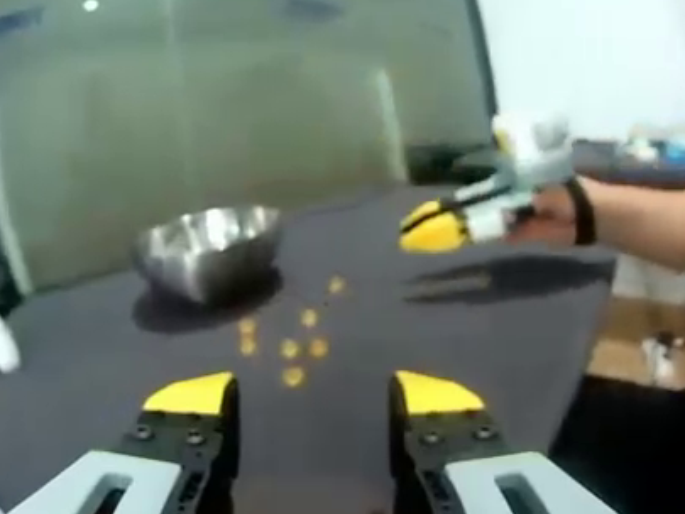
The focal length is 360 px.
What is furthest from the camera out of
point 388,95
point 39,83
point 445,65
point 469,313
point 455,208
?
point 445,65

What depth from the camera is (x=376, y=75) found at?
98.6 centimetres

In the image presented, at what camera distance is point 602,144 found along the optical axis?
3.588ft

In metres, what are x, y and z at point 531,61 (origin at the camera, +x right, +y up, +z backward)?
(0.897, 0.850, -1.299)

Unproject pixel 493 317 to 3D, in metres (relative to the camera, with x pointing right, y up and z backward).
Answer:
(0.143, -0.060, -0.318)

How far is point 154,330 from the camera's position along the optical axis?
36.8 centimetres

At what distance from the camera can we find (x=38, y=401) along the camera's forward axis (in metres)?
0.23

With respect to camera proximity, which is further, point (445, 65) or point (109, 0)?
point (445, 65)

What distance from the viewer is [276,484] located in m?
0.18

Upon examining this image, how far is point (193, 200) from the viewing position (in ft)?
2.36

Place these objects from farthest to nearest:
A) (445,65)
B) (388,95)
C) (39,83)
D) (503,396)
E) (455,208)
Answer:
(445,65) > (388,95) > (39,83) > (455,208) > (503,396)

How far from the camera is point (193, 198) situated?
71.7 cm

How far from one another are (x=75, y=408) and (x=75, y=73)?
60.6 cm

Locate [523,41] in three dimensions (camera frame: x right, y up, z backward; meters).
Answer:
(0.864, 0.944, -1.276)

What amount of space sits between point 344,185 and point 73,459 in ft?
2.98

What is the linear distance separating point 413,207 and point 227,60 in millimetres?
523

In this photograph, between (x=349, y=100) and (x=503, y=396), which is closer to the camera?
(x=503, y=396)

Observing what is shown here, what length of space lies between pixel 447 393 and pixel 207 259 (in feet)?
1.00

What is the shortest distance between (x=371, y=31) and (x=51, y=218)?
1004mm

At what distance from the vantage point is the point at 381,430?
21.9 cm

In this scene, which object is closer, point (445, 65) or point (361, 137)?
point (361, 137)

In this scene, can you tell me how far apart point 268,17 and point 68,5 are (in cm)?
48.4

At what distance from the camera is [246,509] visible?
0.16 metres
